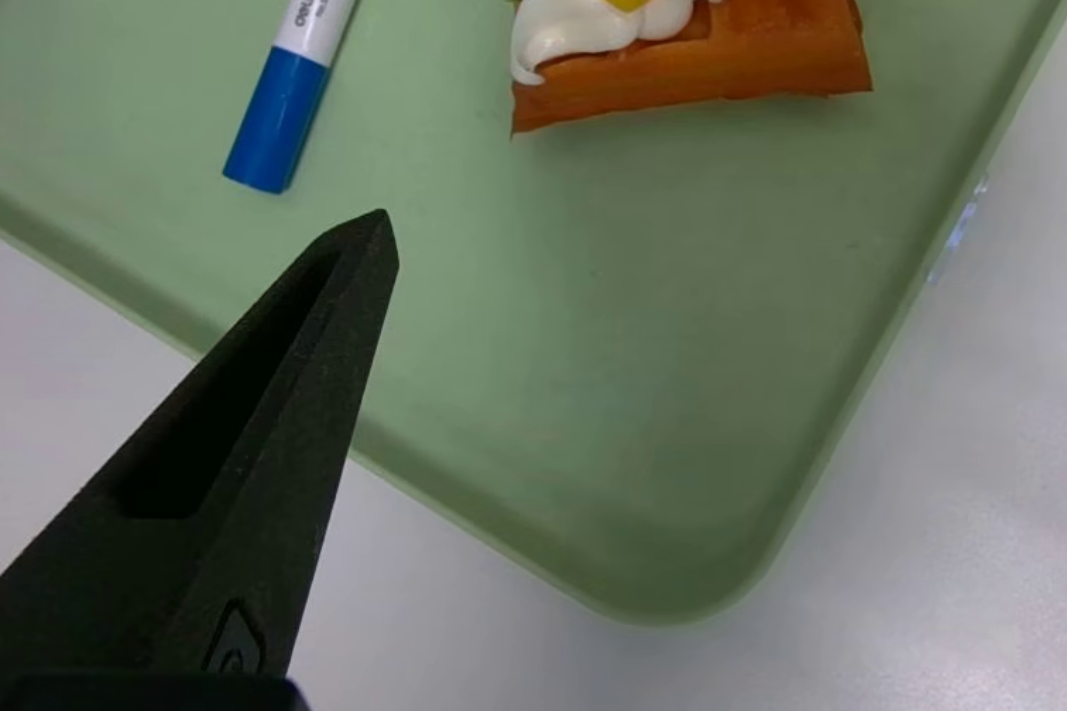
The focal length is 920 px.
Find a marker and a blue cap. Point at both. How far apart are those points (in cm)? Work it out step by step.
Marker: at (263, 131), depth ≈ 24.6 cm
Blue cap: at (294, 79), depth ≈ 24.5 cm
Offset in the image plane ≈ 1.6 cm
Depth offset = 24.6 − 24.5 = 0.1 cm
Distance = √(offset in the image plane² + depth offset²) = √(1.6² + 0.1²) = 1.6 cm
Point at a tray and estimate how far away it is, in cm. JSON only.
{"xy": [671, 256], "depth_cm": 23.8}
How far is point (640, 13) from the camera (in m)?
0.199
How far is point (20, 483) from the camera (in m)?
0.272
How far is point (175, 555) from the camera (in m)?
0.068
